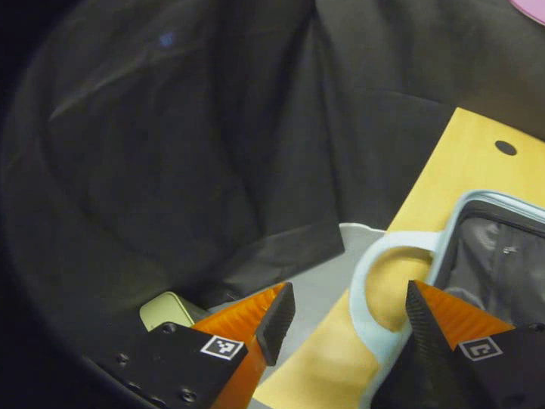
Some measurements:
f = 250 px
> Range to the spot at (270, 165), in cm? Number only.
63.6
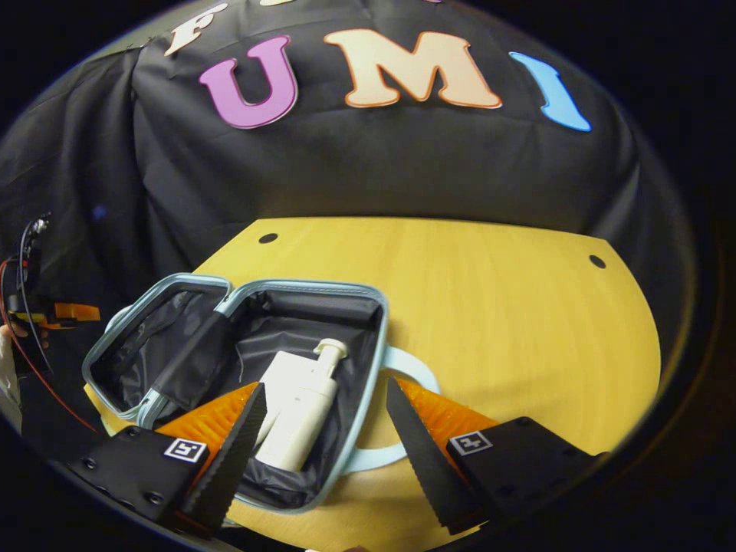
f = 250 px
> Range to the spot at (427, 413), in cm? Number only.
9.6
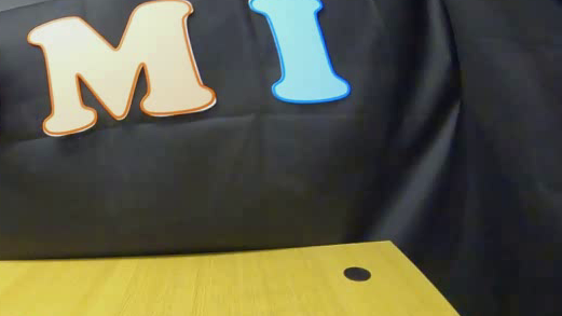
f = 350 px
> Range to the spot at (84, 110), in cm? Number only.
64.4
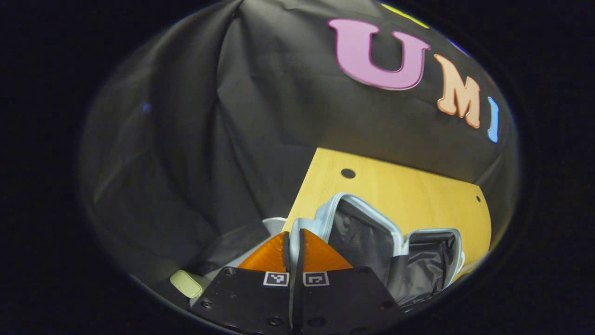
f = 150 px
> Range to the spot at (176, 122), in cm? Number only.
35.0
